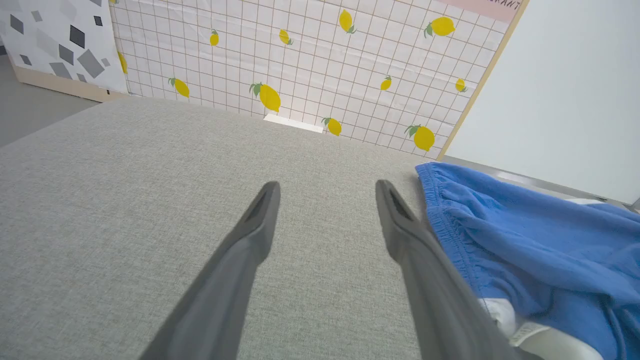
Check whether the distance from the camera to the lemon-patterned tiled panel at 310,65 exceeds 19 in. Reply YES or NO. YES
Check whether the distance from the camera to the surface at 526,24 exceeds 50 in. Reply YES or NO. NO
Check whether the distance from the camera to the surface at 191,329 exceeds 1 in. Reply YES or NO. YES
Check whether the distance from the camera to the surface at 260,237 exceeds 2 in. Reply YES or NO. YES
